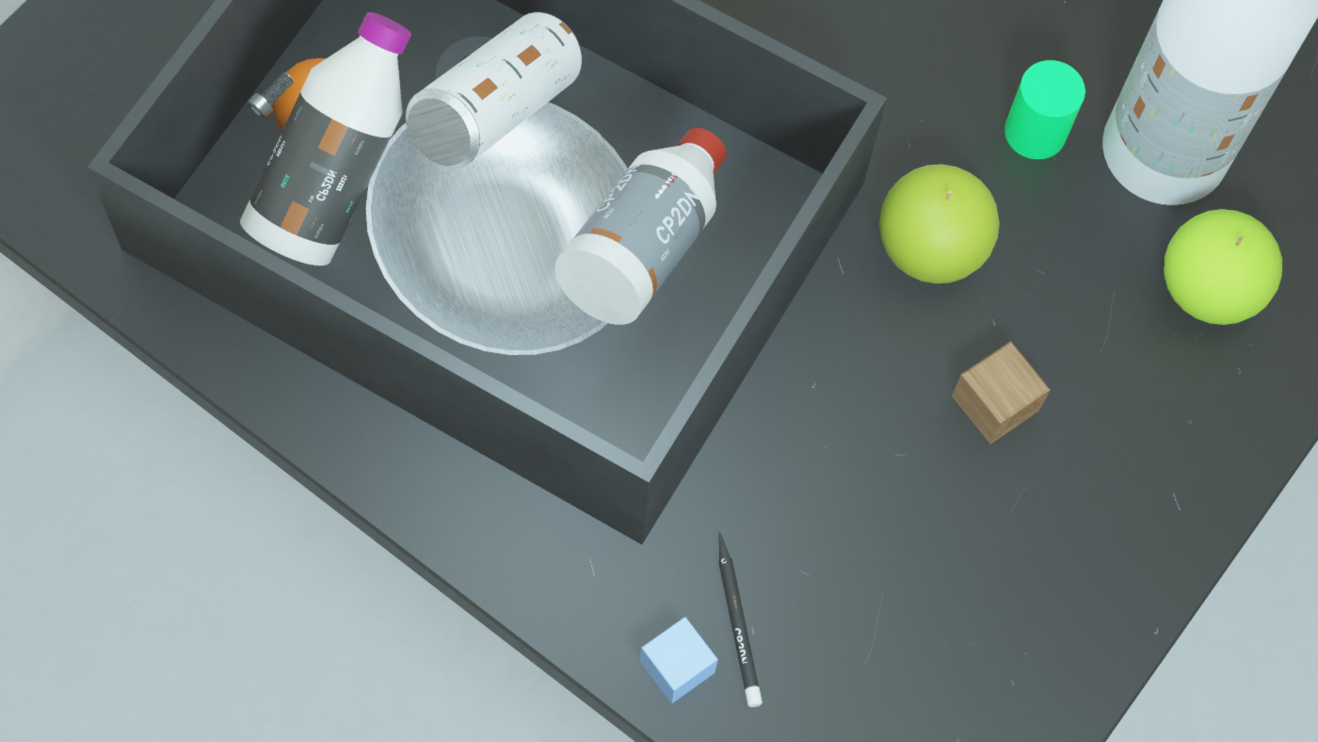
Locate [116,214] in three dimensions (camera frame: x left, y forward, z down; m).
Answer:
(0.346, 1.465, -0.100)

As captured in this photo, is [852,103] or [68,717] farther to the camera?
[68,717]

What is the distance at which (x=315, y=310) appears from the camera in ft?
4.635

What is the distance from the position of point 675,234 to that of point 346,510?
0.914 ft

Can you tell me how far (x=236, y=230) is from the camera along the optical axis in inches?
60.28

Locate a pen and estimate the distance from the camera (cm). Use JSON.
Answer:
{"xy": [739, 626], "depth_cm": 143.6}

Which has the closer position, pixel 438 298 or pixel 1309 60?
pixel 438 298

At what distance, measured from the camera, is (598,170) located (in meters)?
1.506

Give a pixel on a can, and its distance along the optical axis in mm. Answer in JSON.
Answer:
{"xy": [493, 90], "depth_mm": 1405}

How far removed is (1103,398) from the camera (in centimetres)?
151.3

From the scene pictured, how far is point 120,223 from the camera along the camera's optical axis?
4.848 feet

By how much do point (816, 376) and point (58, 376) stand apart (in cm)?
104.9

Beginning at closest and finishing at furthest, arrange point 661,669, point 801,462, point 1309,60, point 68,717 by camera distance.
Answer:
point 661,669, point 801,462, point 1309,60, point 68,717

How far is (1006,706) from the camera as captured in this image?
1.432 m

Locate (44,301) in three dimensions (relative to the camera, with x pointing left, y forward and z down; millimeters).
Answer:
(602, 2254, -68)

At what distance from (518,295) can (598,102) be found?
175mm

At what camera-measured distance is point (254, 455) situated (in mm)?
2268

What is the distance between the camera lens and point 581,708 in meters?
2.185

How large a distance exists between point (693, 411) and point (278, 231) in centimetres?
28.3
